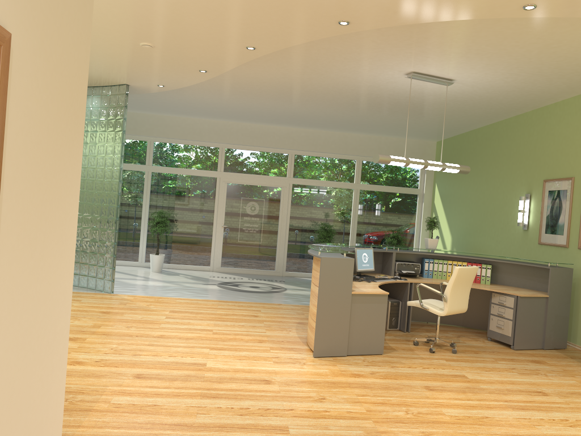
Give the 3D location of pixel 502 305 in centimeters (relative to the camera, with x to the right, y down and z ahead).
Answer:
(279, 115, 661)

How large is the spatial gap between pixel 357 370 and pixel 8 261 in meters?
3.71

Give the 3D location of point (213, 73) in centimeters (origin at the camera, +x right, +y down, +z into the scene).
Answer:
(-106, -199, 695)

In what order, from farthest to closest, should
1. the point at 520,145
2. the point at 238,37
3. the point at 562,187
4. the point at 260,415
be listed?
1. the point at 520,145
2. the point at 562,187
3. the point at 238,37
4. the point at 260,415

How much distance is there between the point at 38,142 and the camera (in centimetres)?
230

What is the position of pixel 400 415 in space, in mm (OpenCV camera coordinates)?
(861, 1551, 3948)

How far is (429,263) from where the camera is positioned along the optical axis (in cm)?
746

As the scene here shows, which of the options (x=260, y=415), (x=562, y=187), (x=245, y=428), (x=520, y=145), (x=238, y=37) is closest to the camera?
(x=245, y=428)

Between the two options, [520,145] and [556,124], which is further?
[520,145]

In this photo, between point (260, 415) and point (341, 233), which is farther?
point (341, 233)

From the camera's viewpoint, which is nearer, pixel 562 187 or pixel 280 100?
pixel 562 187

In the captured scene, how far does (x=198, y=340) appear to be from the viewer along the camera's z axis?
5.69 metres

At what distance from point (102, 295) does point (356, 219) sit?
634 centimetres

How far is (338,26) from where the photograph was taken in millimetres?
4862

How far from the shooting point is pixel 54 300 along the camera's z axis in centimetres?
267

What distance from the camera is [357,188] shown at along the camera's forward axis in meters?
12.1

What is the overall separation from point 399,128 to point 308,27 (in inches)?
246

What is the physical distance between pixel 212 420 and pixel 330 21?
11.9 ft

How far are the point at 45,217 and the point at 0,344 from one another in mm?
646

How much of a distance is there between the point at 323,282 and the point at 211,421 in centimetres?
214

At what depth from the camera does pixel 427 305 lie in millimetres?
6058

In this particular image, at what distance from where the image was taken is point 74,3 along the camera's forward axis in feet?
8.62

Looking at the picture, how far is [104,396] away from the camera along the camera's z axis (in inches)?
152
